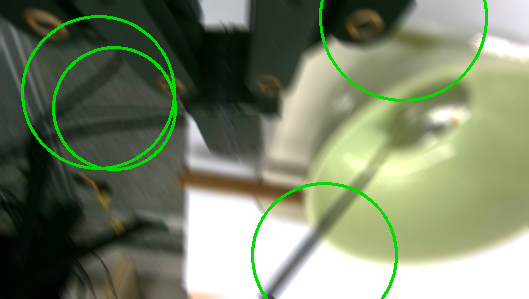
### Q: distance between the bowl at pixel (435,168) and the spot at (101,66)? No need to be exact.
35 inches

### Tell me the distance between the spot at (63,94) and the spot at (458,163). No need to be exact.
40 inches

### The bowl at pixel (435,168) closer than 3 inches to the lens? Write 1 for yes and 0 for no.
0

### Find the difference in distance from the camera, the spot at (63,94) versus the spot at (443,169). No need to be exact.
27 inches

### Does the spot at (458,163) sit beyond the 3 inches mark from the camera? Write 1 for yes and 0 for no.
1

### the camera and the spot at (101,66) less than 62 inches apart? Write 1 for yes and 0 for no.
1

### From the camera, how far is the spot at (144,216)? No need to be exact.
47 inches

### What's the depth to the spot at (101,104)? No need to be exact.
35 inches

